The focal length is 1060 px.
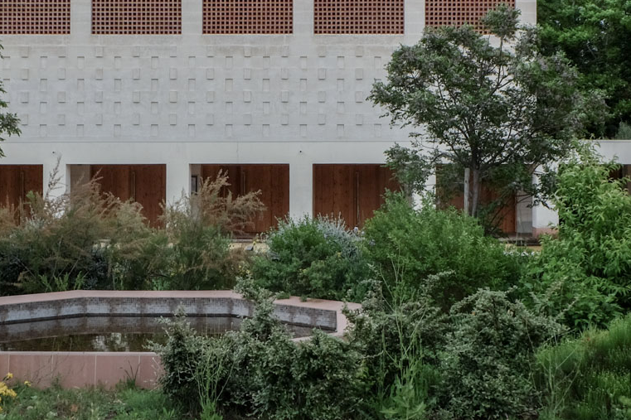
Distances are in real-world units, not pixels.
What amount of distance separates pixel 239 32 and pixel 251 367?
28.7m

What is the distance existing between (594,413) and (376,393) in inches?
64.1

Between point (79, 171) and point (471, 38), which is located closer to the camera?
point (471, 38)

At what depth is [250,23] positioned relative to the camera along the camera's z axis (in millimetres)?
35618

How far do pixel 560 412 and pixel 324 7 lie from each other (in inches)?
1138

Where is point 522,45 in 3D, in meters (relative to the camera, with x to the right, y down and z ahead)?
(4.02, -3.20, 20.52)

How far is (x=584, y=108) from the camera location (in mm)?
20155

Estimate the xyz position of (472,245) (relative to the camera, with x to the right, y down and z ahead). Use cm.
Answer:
(169, 38, 1146)

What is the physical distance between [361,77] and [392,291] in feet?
81.9

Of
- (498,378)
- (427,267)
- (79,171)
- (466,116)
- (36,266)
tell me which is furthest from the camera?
(79,171)

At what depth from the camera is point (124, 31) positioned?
3545cm

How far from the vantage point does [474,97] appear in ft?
65.2

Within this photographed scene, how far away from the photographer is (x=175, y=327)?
837cm

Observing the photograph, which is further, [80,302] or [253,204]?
[253,204]

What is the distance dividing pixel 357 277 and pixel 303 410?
5.38 metres

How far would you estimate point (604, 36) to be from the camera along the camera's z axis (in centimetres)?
3977

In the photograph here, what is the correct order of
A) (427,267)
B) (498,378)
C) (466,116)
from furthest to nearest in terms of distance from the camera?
(466,116) > (427,267) > (498,378)

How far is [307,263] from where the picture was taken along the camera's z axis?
13271 mm

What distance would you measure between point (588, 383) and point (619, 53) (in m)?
34.1

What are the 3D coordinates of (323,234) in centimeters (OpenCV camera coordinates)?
(11, 31, 1389)

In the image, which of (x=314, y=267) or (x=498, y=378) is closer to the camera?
(x=498, y=378)

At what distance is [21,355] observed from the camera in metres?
9.35

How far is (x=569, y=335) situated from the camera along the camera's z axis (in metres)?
10.2
